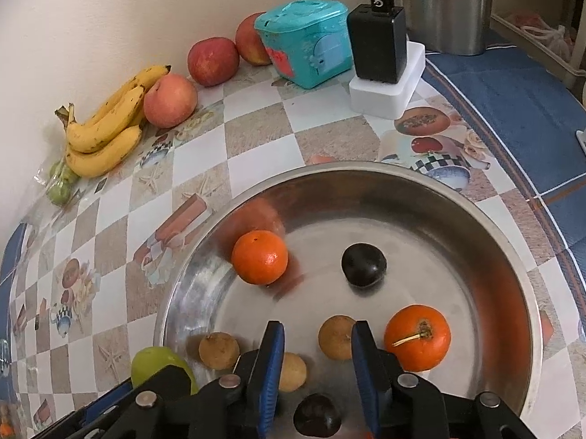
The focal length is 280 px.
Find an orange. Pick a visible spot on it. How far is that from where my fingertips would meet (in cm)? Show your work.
Where the fingertips would meet: at (317, 334), depth ≈ 12.9 cm
Orange: at (260, 257), depth ≈ 16.6 cm
Ahead = object depth - fingertip depth = 16.6 - 12.9 = 3.7 cm
Right of the fingertips ≈ -3.4 cm
Down from the fingertips ≈ -3.7 cm
Distance = √(ahead² + right² + down²) = √(3.7² + (-3.4)² + (-3.7)²) = 6.2 cm
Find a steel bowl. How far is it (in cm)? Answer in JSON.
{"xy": [515, 264], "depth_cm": 12.4}
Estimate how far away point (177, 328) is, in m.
0.167
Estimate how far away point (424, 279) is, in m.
0.164
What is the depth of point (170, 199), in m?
0.243
